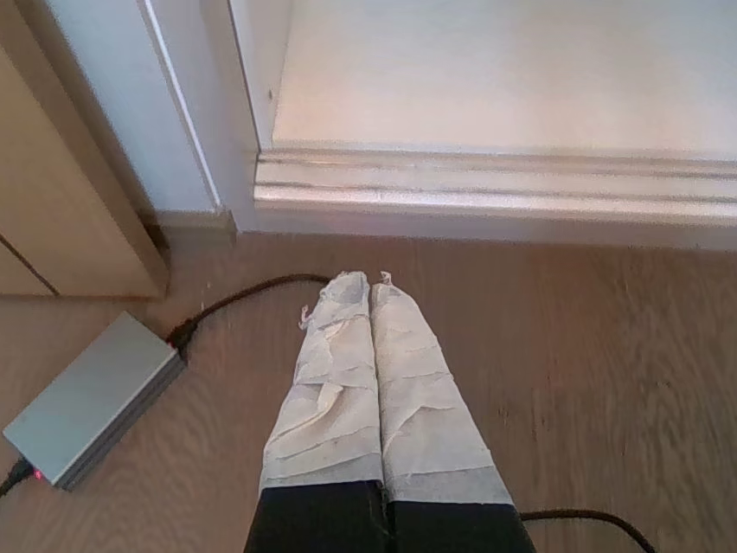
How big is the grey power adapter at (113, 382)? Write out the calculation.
True span: about 21.3 cm
Opposite edges: (32, 465), (158, 338)
Apparent span = sqrt((158 - 32)^2 + (465 - 338)^2) = 179 px
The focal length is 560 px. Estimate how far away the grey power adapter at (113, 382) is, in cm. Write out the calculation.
Distance = focal length * true span / apparent span = 560 * 21.3 / 179 = 66.6 cm
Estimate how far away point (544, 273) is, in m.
0.793
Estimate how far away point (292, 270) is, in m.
0.820
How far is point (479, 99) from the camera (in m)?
0.836
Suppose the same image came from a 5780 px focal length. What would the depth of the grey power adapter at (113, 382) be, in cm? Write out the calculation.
Distance = focal length * true span / apparent span = 5780 * 21.3 / 179 = 687.8 cm
